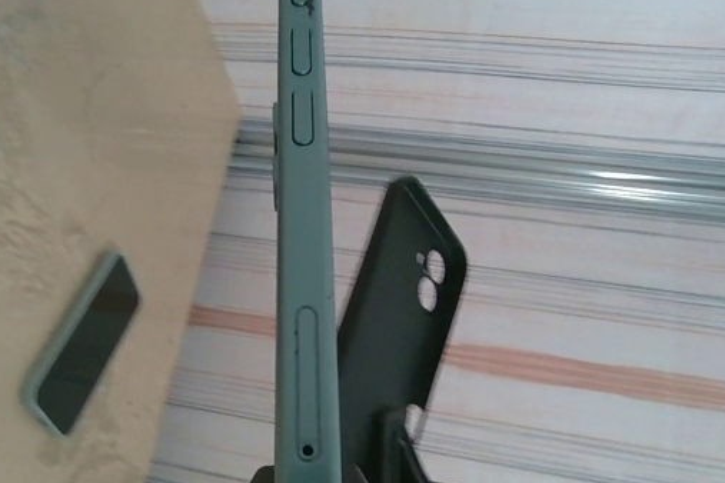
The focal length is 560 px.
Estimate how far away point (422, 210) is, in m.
0.274
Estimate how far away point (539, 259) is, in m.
0.708
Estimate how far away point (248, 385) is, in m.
0.708
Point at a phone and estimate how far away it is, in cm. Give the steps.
Position in the image: (69, 367)
Endpoints: (40, 420), (125, 263)
Span in the image = sqrt((125 - 40)^2 + (420 - 263)^2) = 179 px
Real span: about 14.7 cm
Distance = focal length * real span / span in the image = 560 * 14.7 / 179 = 46.0 cm
